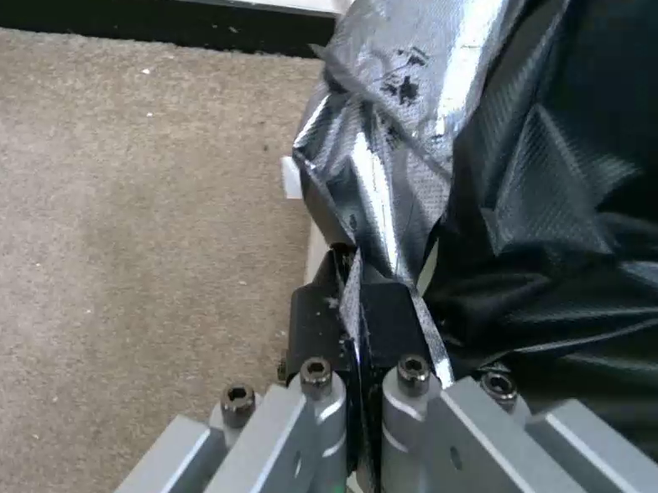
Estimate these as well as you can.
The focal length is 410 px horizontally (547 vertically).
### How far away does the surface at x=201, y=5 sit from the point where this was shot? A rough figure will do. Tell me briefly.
0.58 metres.

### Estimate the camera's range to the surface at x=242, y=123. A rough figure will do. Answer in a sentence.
The depth is 0.54 metres.

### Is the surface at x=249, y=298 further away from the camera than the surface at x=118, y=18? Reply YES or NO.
NO.

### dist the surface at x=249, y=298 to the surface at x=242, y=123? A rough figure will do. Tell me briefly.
Around 0.20 metres.

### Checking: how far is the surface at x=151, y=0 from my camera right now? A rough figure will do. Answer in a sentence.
It's about 0.57 metres away.

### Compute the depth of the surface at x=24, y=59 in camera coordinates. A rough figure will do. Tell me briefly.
Close to 0.50 metres.

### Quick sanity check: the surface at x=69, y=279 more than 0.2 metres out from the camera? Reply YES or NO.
YES.

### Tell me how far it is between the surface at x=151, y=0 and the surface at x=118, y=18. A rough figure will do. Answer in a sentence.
I'd say 0.06 metres.

